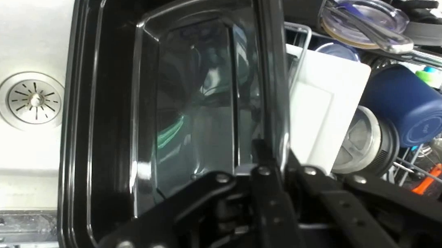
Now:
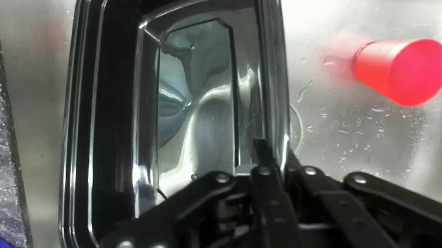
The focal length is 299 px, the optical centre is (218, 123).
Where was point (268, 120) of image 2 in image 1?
moved
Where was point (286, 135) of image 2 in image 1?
moved
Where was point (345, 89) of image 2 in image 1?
hidden
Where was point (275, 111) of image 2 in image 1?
moved
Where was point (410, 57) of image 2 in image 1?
hidden
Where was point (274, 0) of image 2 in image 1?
moved
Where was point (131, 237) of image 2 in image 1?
on the gripper
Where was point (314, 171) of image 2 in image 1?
on the gripper
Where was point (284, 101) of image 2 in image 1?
moved
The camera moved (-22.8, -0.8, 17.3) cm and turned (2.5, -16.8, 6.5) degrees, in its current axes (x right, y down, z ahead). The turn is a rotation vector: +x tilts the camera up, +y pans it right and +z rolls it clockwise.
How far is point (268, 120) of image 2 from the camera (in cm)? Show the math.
Same point in image 1: it moved, so can't triangulate
Depth by eye ≈ 14.9 cm
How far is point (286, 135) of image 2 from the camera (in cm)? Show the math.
Same point in image 1: it moved, so can't triangulate
Depth by eye ≈ 14.4 cm
